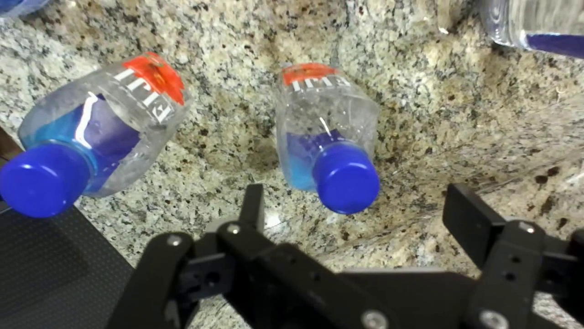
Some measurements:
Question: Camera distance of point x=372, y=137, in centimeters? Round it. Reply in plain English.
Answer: In camera coordinates, point x=372, y=137 has a depth of 19 cm.

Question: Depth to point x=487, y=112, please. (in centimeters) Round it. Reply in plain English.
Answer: In this image, the depth of point x=487, y=112 is roughly 34 cm.

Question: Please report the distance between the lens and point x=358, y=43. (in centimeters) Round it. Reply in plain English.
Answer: The z-distance from the camera to point x=358, y=43 is 30 cm.

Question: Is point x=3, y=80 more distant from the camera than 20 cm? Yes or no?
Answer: Yes

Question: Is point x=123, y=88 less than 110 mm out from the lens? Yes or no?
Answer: No

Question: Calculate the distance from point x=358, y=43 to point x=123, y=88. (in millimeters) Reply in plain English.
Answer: The 3D distance between point x=358, y=43 and point x=123, y=88 comes to 201 mm.

